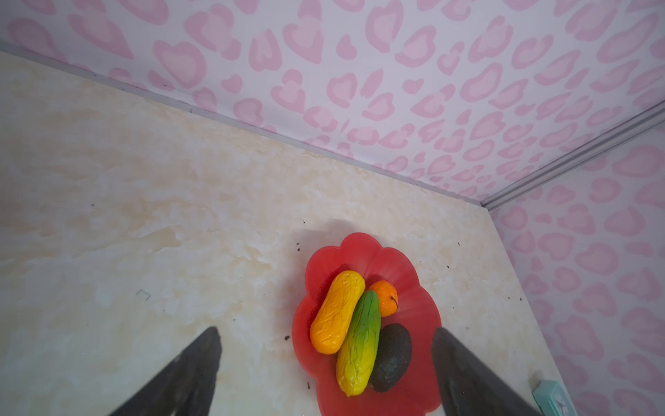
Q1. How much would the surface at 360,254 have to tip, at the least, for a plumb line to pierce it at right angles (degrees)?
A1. 47°

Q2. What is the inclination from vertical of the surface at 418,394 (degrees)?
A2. 39°

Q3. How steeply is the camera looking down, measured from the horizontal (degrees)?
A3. 48°

